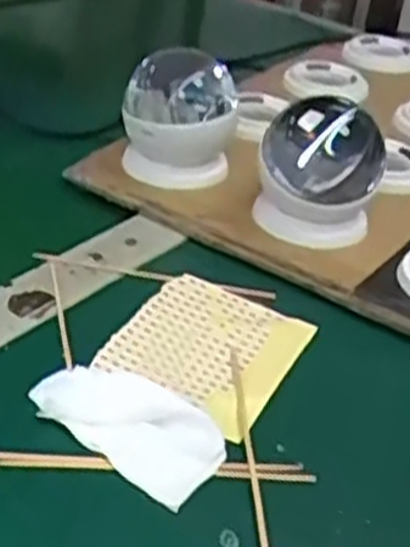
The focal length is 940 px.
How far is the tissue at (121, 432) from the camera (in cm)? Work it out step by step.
Edges: (59, 370), (209, 479)
Real size ≈ 8.7 cm
Apparent size = √((209 − 59)² + (479 − 370)²) = 185 px
Depth = focal length × real size ÷ apparent size = 940 × 8.7 ÷ 185 = 44.2 cm
